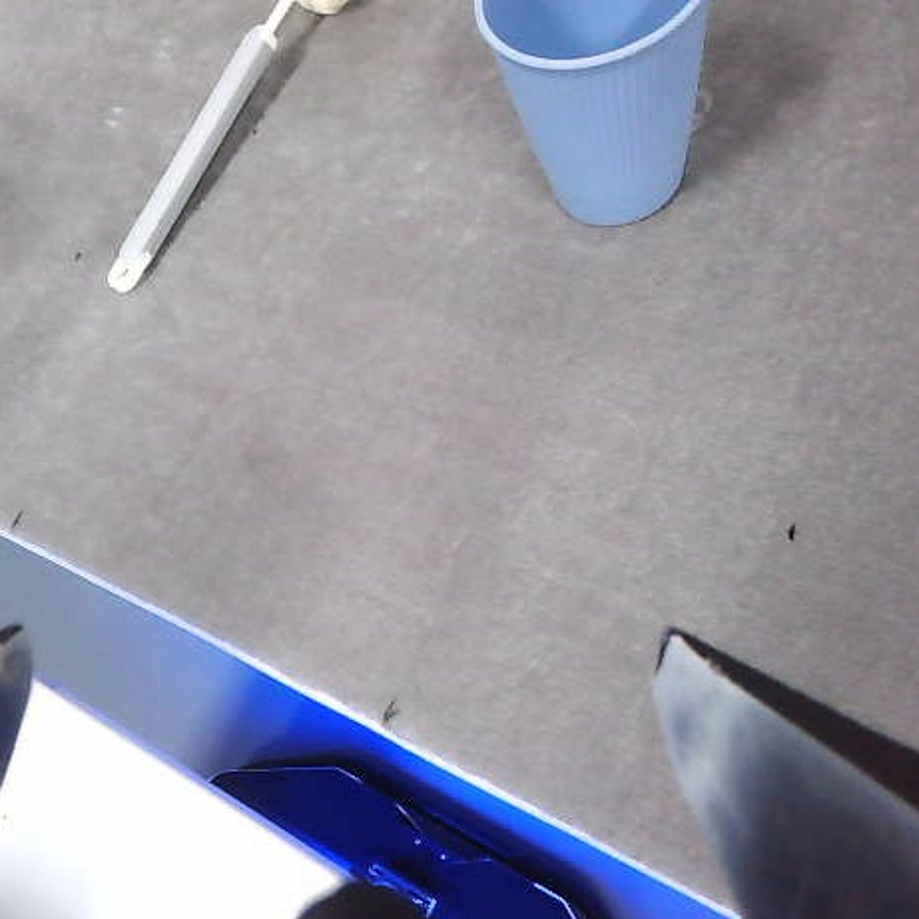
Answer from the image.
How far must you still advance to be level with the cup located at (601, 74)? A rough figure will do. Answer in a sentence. The approach depth from the fingertips to the cup located at (601, 74) is about 9in.
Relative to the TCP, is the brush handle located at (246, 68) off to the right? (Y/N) N
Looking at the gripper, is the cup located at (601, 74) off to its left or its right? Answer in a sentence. To reach the cup located at (601, 74), the hand has to go right.
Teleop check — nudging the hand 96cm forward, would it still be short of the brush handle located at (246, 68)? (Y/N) N
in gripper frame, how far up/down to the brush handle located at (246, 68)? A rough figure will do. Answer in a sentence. The TCP, moving up or down in gripper coordinates to center on the brush handle located at (246, 68), needs to go 4in up.
